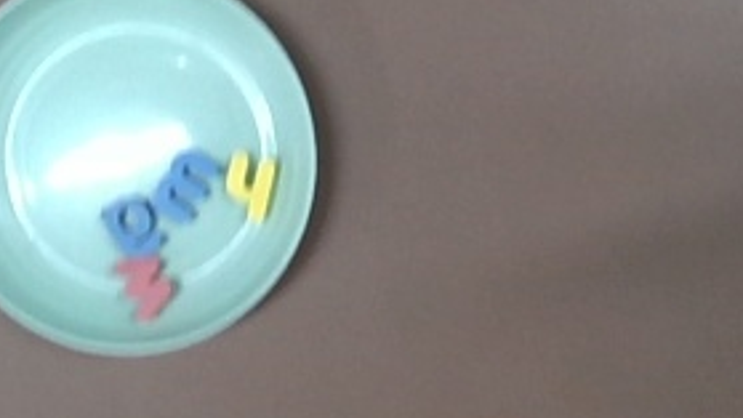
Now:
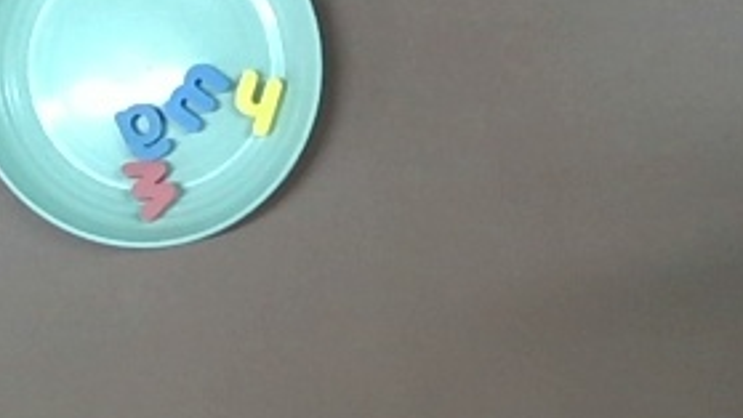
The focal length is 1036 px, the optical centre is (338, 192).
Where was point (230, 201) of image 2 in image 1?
[230, 293]
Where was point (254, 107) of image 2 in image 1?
[247, 192]
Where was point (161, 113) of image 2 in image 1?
[149, 205]
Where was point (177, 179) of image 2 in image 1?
[172, 274]
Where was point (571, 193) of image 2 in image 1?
[594, 254]
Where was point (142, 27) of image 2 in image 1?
[122, 115]
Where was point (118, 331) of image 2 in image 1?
out of view
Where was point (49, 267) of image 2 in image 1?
[45, 375]
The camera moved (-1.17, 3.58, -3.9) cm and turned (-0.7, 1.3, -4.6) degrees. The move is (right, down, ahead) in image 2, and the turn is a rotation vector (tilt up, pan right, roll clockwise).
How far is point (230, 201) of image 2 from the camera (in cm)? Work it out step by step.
Same point in image 1: (230, 293)
Lens distortion: small
Corrected for the turn = (230, 293) rotated by (0.7, -1.3, 4.6) degrees = (199, 271)
Shift in y = 271 - 201 = 70 px
Pixels from centre = 271 - 192 = 79 px
Depth = (focal length * move down - pixels from centre * move ahead) / shift = (1036 * 3.58 - 79 * (-3.9)) / 70 = (3708.88 - (-308.1)) / 70 = 4016.98 / 70 = 57.4 cm
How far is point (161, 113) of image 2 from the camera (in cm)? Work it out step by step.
Same point in image 1: (149, 205)
Lens distortion: small
Corrected for the turn = (149, 205) rotated by (0.7, -1.3, 4.6) degrees = (125, 176)
Shift in y = 176 - 113 = 63 px
Pixels from centre = 176 - 192 = -16 px
Depth = (focal length * move down - pixels from centre * move ahead) / shift = (1036 * 3.58 - (-16) * (-3.9)) / 63 = (3708.88 - 62.4) / 63 = 3646.48 / 63 = 57.9 cm
